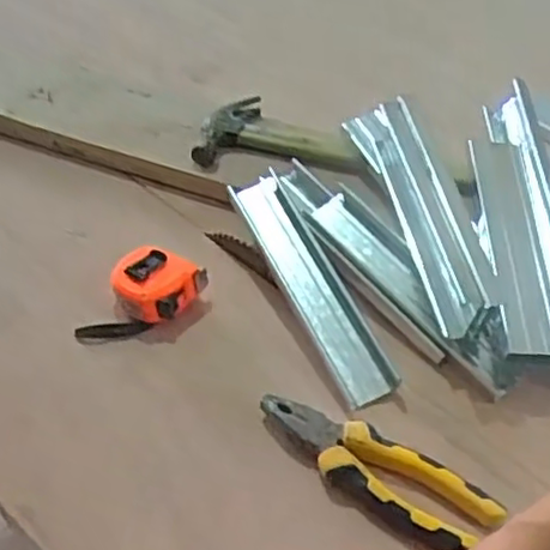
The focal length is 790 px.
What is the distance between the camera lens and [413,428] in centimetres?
60.9

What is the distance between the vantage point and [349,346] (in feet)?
2.119

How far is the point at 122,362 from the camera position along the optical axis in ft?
2.134

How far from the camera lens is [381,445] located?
57.7 centimetres

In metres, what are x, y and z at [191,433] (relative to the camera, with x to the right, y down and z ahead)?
(-0.065, 0.123, 0.611)

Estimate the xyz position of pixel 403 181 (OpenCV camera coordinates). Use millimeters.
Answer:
(115, -84, 703)

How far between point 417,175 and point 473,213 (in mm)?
88

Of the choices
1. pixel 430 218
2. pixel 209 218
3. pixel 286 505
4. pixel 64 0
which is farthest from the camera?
pixel 64 0

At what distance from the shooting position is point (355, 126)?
770 millimetres

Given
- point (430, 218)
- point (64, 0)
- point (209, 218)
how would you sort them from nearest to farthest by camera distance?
point (430, 218) → point (209, 218) → point (64, 0)

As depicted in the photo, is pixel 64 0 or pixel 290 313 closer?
pixel 290 313

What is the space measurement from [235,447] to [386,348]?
0.491 ft

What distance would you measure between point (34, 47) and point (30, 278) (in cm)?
35.7

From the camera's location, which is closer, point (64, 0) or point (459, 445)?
point (459, 445)

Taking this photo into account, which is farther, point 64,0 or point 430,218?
point 64,0

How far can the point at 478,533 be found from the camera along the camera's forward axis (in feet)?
1.777

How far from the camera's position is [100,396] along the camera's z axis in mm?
627

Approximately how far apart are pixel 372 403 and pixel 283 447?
81mm

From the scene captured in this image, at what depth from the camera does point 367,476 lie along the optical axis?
0.560 meters

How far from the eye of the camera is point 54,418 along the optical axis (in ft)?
2.004

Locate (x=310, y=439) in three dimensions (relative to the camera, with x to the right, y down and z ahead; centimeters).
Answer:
(2.7, 12.2, 58.3)

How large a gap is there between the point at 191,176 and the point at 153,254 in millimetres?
130

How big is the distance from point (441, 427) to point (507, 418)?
56mm
